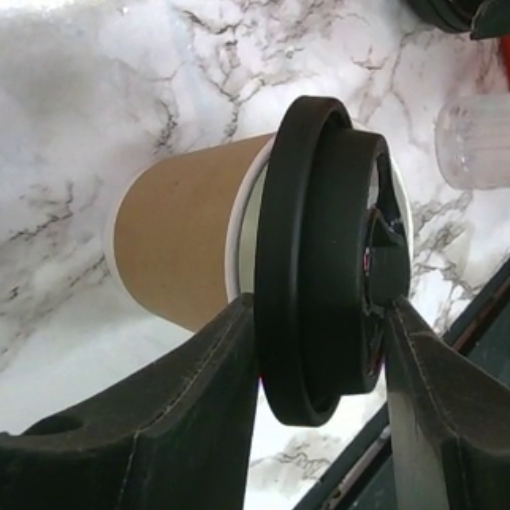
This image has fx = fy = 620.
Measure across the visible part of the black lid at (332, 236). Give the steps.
Physical size ≈ 7.9 cm
Endpoints: (332, 98), (332, 414)
Size in the image = 414 − 98 = 316 px
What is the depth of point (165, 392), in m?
0.087
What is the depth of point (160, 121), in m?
0.253
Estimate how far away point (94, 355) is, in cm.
23.4
